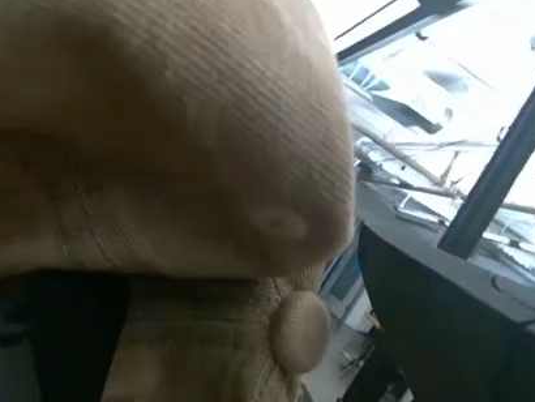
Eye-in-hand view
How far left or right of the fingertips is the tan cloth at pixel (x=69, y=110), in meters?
0.031 m to the left

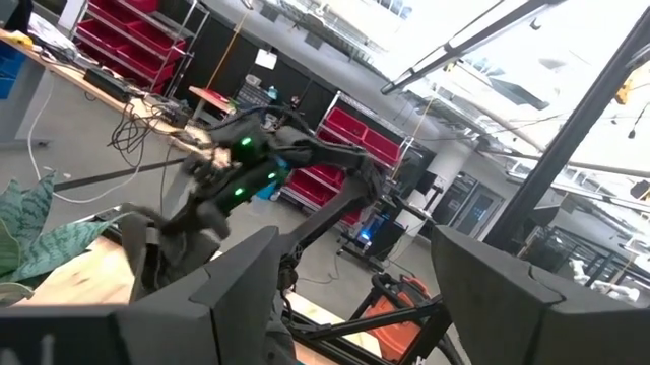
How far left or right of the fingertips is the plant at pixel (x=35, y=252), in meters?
0.300 m to the left

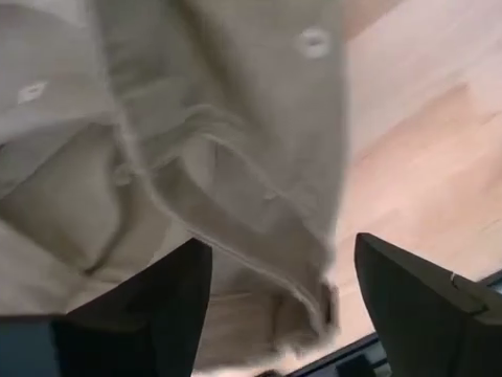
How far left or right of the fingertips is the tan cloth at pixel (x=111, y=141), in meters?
0.065 m to the left

